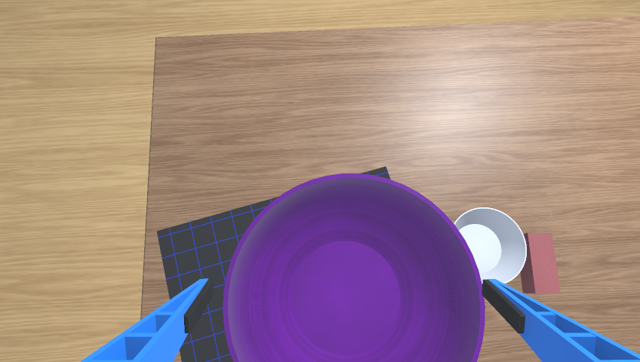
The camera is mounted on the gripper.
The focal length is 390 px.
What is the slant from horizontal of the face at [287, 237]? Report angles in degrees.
About 53 deg
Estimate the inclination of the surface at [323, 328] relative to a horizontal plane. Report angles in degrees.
About 0 deg
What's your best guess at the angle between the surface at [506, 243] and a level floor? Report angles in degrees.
About 63 deg
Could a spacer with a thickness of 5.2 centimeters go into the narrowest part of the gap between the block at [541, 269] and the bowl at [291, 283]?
Yes
